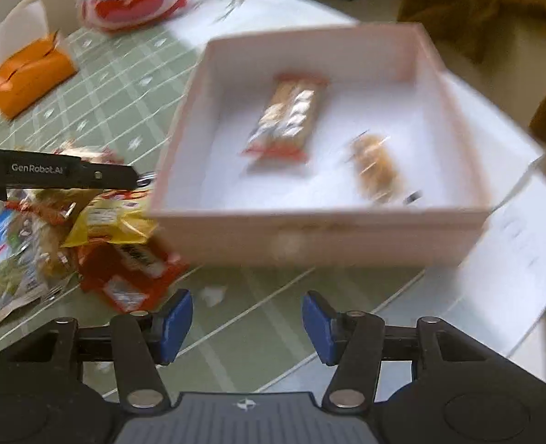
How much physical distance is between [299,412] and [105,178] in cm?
20.4

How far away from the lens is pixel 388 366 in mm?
186

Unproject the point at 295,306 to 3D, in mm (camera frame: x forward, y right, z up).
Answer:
(217, 15, -54)

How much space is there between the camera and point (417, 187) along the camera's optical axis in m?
0.242

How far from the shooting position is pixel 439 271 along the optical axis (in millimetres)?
210

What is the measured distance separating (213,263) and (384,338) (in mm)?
167

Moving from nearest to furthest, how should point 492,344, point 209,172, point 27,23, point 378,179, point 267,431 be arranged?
point 267,431 → point 492,344 → point 378,179 → point 209,172 → point 27,23

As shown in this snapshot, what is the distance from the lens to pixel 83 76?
0.446m

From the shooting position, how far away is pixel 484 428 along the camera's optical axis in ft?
0.145

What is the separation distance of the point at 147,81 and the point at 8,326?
1.079ft

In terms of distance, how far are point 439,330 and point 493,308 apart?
15.1 cm

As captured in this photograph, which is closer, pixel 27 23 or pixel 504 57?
pixel 27 23

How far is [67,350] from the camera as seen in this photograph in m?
0.065

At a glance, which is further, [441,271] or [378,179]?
[378,179]

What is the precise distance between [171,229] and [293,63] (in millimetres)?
202

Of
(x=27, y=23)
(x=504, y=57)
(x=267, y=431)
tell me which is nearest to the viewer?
(x=267, y=431)

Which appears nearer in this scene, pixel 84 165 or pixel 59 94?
pixel 84 165

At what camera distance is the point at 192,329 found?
0.219m

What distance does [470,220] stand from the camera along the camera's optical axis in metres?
0.161

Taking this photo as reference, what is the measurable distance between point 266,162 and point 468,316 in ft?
0.635

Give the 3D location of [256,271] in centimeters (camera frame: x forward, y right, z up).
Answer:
(23.3, -1.1, -3.4)

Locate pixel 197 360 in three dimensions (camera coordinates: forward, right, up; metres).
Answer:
(0.208, -0.048, -0.091)

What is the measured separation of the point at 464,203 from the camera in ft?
0.624
